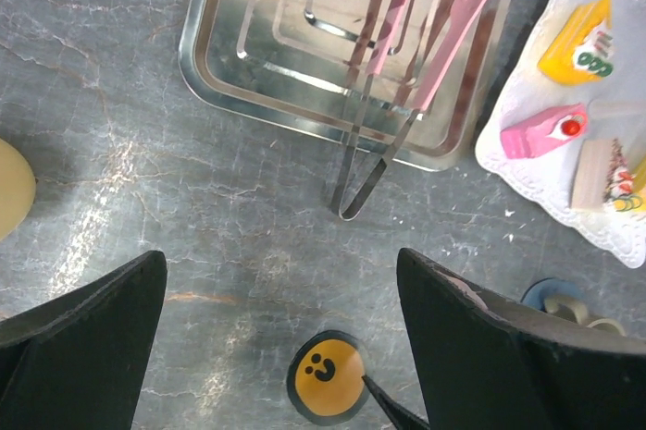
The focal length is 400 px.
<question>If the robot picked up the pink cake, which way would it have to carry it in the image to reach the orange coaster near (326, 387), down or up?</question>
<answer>down</answer>
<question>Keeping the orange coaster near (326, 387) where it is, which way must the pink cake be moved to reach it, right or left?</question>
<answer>left</answer>
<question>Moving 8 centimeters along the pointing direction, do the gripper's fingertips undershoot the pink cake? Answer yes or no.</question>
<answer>Yes</answer>
